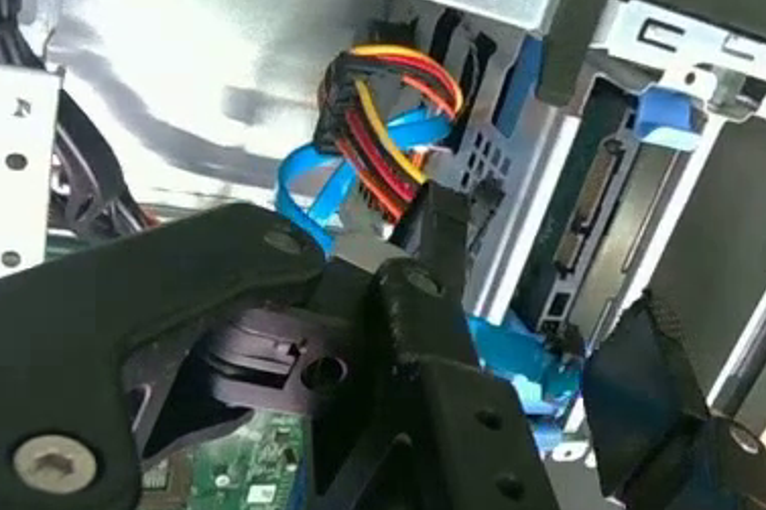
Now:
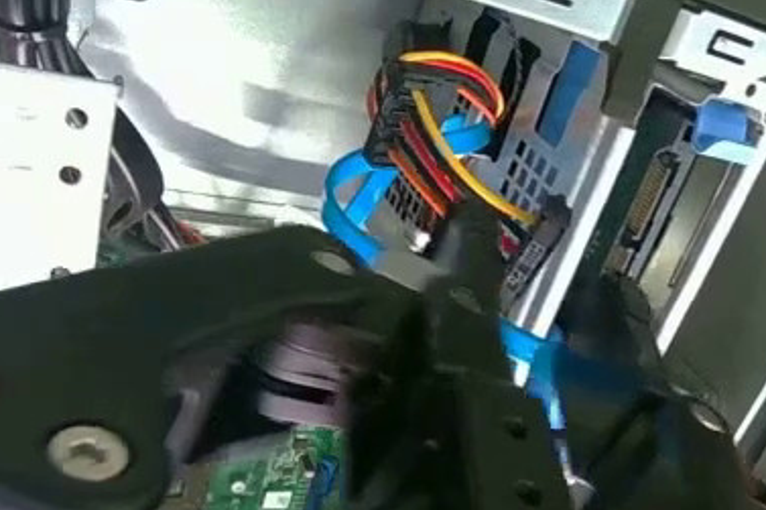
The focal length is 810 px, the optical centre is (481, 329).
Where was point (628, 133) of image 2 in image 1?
[574, 121]
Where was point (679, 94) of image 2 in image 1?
[621, 83]
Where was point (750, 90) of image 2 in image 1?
[689, 78]
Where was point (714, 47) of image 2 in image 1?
[644, 35]
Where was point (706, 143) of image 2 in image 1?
[646, 130]
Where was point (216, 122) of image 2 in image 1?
[193, 122]
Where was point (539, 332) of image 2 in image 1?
[495, 317]
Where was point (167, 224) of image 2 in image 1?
[137, 218]
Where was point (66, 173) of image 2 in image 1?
[12, 160]
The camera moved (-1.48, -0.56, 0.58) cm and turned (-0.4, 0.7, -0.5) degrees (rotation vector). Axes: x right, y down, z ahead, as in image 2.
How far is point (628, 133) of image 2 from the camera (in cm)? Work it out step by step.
Same point in image 1: (574, 121)
Lens distortion: small
Without the rotation = (574, 121) rotated by (0.4, -0.7, 0.5) degrees = (566, 116)
Disparity in x = 566 - 628 = -62 px
Pixels from centre = 566 - 481 = 85 px
Depth = (focal length × move right - pixels from centre × move ahead) / disparity = (810 × (-1.48) - 85 × 0.58) / (-62) = (-1198.8 - 49.3) / (-62) = -1248.1 / (-62) = 20.1 cm
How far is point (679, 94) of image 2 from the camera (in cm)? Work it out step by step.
Same point in image 1: (621, 83)
Lens distortion: small
Without the rotation = (621, 83) rotated by (0.4, -0.7, 0.5) degrees = (613, 79)
Disparity in x = 613 - 679 = -66 px
Pixels from centre = 613 - 481 = 132 px
Depth = (focal length × move right - pixels from centre × move ahead) / disparity = (810 × (-1.48) - 132 × 0.58) / (-66) = (-1198.8 - 76.56) / (-66) = -1275.36 / (-66) = 19.3 cm
